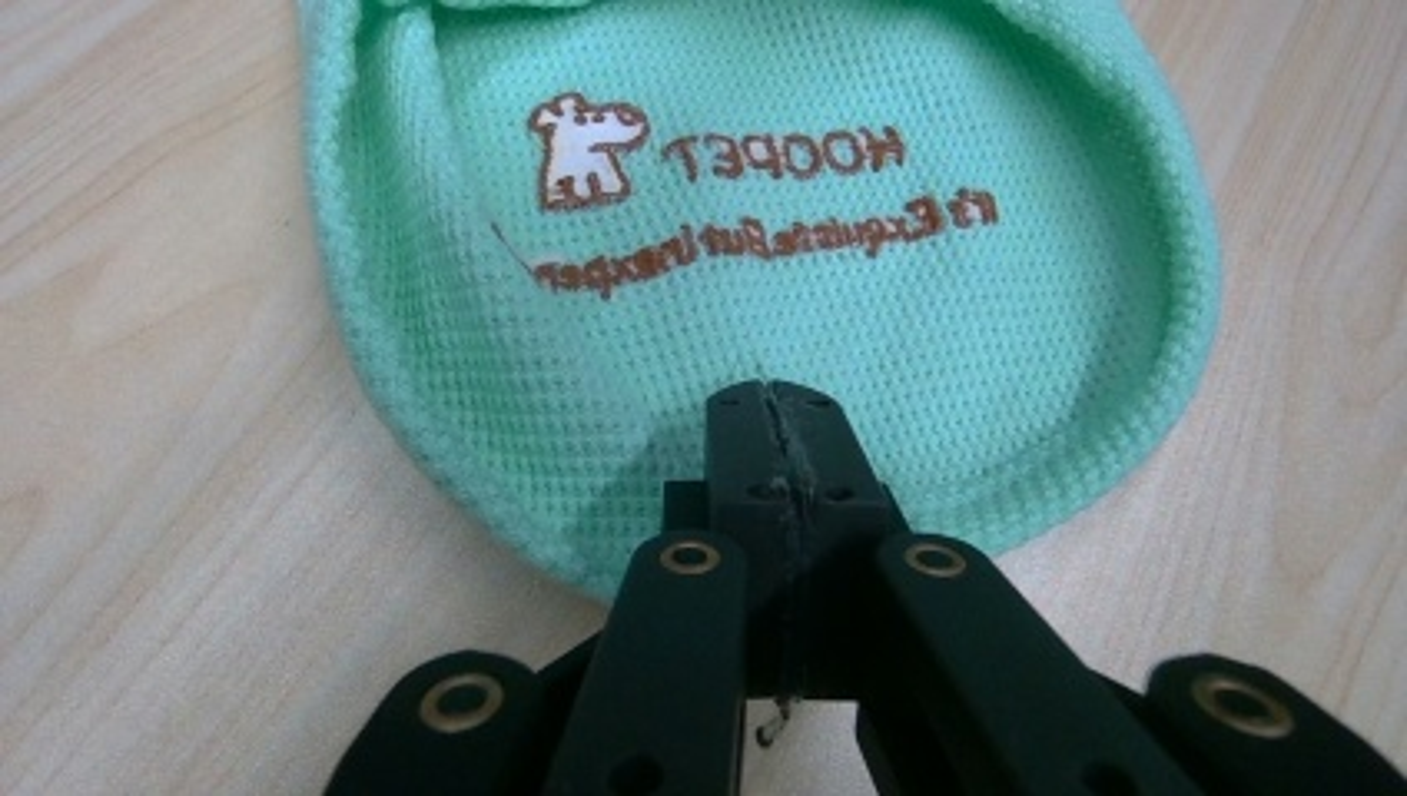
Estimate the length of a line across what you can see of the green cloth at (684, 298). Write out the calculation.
Actual span ≈ 15.0 cm
Edge pixels: (333, 298), (1216, 298)
Span in pixels = 1216 - 333 = 883 px
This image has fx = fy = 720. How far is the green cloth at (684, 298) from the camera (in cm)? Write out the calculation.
Distance = focal length * actual span / span in pixels = 720 * 15.0 / 883 = 12.2 cm
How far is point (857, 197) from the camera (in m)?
0.129
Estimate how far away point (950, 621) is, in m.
0.062
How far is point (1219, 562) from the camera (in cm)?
11.9
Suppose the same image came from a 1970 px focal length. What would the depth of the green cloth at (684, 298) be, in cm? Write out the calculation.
Distance = focal length * actual span / span in pixels = 1970 * 15.0 / 883 = 33.5 cm
